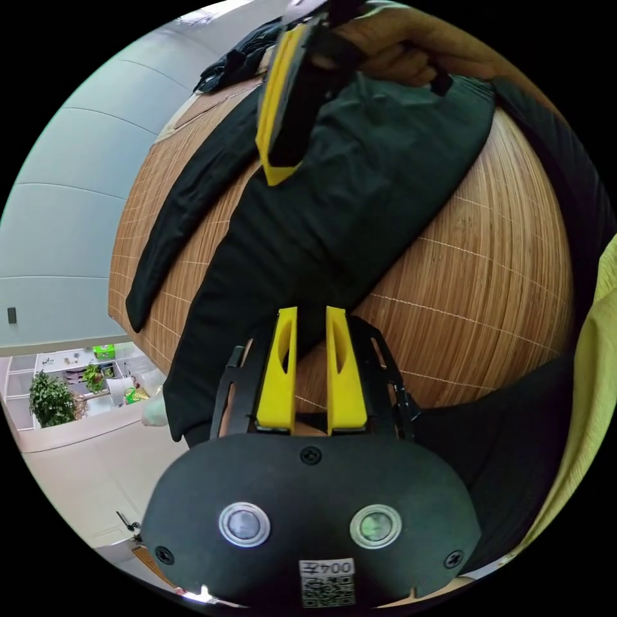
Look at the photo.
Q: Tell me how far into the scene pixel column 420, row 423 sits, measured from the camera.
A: About 0.191 m.
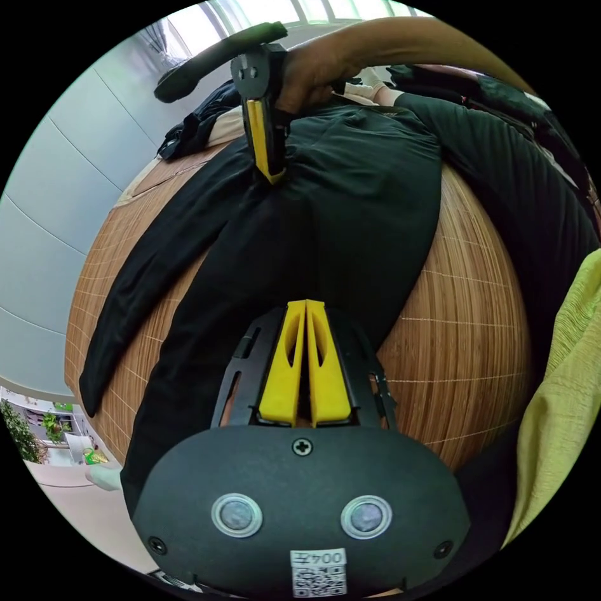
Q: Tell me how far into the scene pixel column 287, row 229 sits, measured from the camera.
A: About 0.235 m.
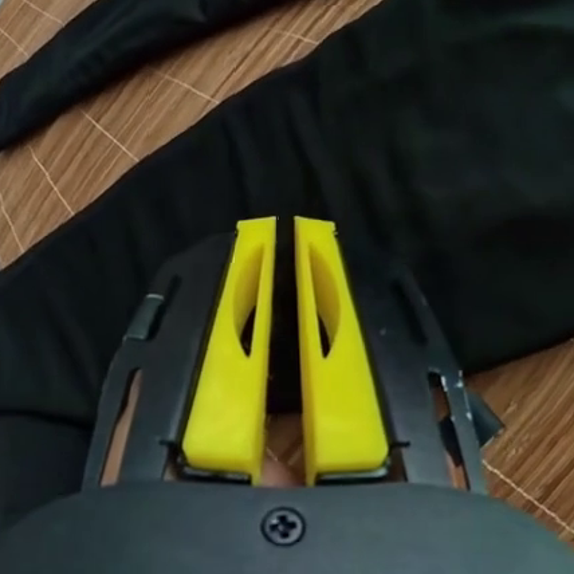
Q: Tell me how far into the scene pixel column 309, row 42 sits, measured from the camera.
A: About 0.259 m.
